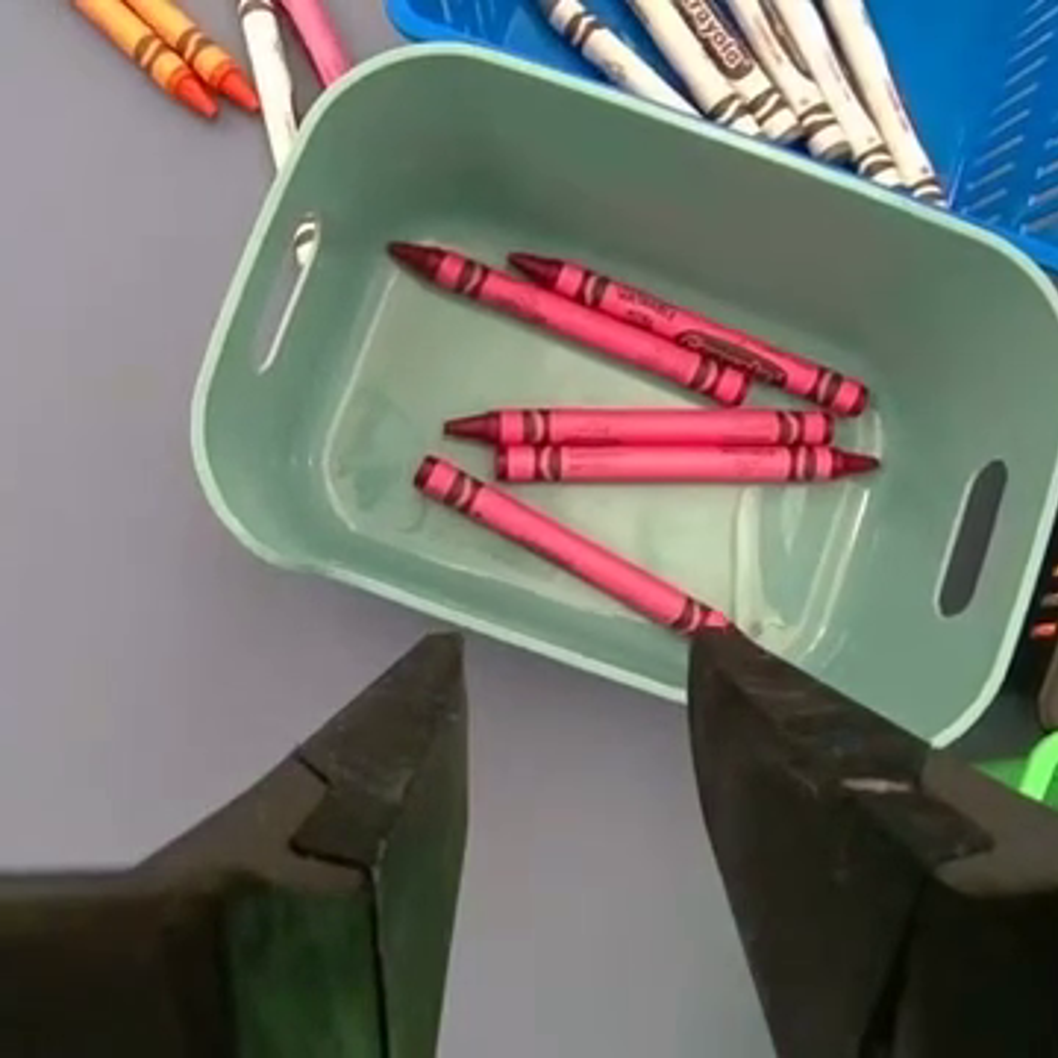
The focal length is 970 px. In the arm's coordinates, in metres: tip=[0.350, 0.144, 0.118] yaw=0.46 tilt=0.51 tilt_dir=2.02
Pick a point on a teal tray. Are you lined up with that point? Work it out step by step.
Teal tray: at (427, 218)
Where the gripper would land: (532, 682)
Error right in the image ~ -0.025 m
Error up in the image ~ 0.107 m
Image right, in the arm's axes = (cos(yaw), sin(yaw)) = (cos(0.46), sin(0.46)) = (0.896, 0.444)
Image up, in the arm's axes = (-sin(yaw), cos(yaw)) = (-0.444, 0.896)
Move = error right * image right + error up * image up = -0.025 * (0.896, 0.444) + 0.107 * (-0.444, 0.896) = (-0.070, 0.085) m
Goal = tip + move = (0.350, 0.144) + (-0.070, 0.085) = (0.280, 0.229) m
Distance to move = sqrt((-0.070)**2 + 0.085**2) = 0.110 m
Lined up (within 0.02 m)? 0.110 >= 0.02, so no
